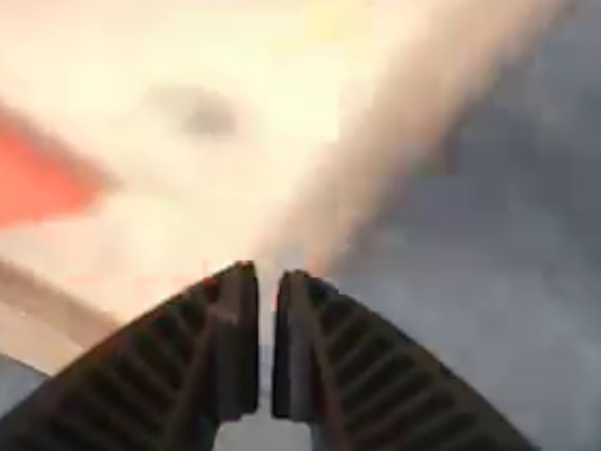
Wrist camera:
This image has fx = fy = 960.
What distance is the tray floor near <197, 111> from the camera at?
A) 11 inches
B) 6 inches
Answer: B
the spot at pixel <233, 159> further from lens than the spot at pixel <212, 284>
A) No
B) Yes
Answer: B
Answer this for the image: the spot at pixel <517, 449> closer to the camera than the spot at pixel <521, 375>?
A) Yes
B) No
Answer: A
Which is nearer in depth, the spot at pixel <487, 100> or the spot at pixel <348, 409>?
A) the spot at pixel <348, 409>
B) the spot at pixel <487, 100>
Answer: A
Is the spot at pixel <458, 282> nearer than 3 inches to the camera or not?
A) No
B) Yes
Answer: A
Taking depth into account, what's the distance between the spot at pixel <517, 449> and the tray floor near <197, 111>?
A) 5 inches
B) 2 inches
C) 3 inches
D) 1 inch
Answer: C
Determine the distance from the spot at pixel <212, 284> to the spot at pixel <521, 375>.
A) 3 inches
B) 5 inches
Answer: A
